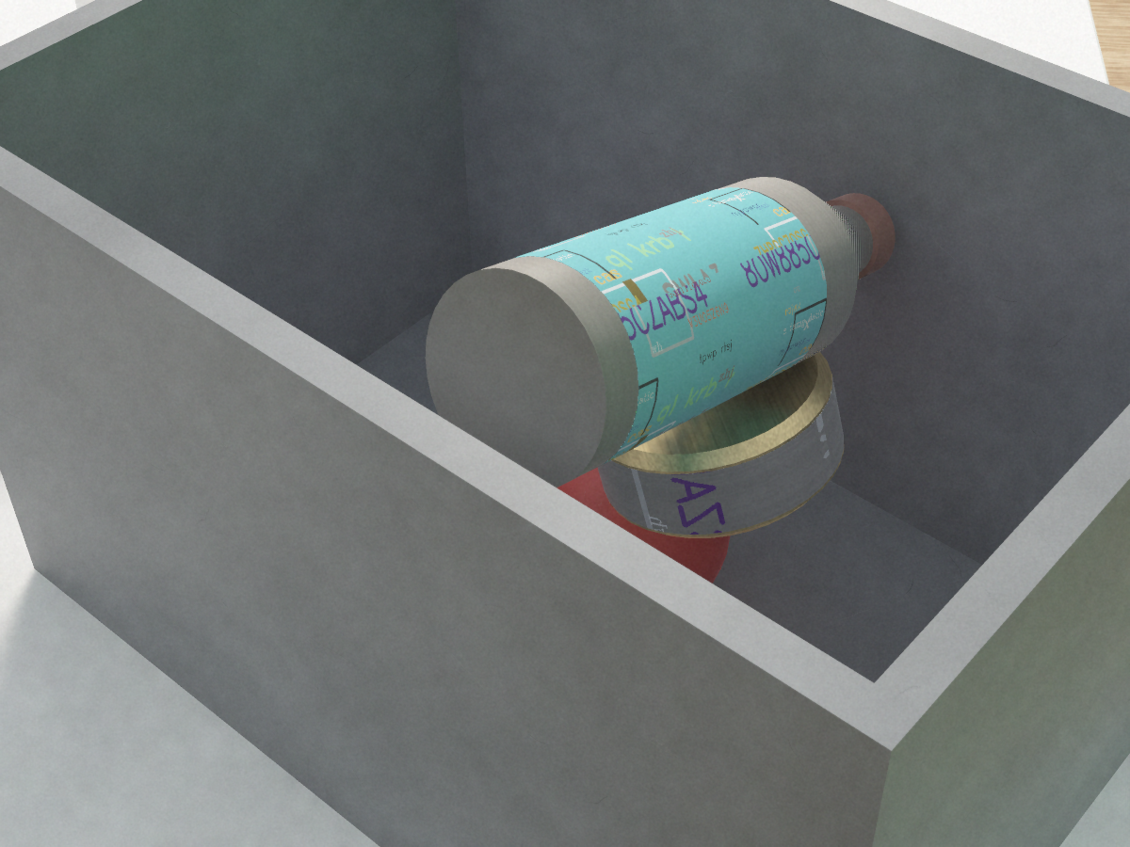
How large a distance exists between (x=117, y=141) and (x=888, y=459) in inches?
12.68

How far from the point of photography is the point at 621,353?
449mm

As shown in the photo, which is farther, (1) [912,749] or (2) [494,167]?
(2) [494,167]

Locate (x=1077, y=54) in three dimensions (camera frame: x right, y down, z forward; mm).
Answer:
(291, -210, 962)

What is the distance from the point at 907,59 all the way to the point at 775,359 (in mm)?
124

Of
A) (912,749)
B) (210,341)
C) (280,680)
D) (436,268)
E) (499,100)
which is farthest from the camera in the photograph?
(436,268)

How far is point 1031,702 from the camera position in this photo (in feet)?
1.445

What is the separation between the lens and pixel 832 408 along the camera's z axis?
0.563 meters

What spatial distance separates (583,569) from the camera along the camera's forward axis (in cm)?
39.7

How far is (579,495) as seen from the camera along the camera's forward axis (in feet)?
2.000

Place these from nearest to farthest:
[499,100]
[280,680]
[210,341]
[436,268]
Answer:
[210,341], [280,680], [499,100], [436,268]

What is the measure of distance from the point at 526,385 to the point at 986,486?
262 millimetres

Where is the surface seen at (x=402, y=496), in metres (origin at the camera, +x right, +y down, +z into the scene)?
(-0.042, 0.019, 0.439)

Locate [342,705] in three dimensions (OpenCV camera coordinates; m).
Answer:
(-0.072, 0.091, 0.544)

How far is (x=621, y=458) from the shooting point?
555mm

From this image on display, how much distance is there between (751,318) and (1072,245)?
135 mm

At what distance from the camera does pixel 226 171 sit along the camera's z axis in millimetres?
652

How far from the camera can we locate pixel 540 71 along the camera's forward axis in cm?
69.7

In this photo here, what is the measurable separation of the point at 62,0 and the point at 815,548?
23.93 inches

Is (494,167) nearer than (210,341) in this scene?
No

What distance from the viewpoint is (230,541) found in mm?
533

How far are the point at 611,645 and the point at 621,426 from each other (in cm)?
7.1
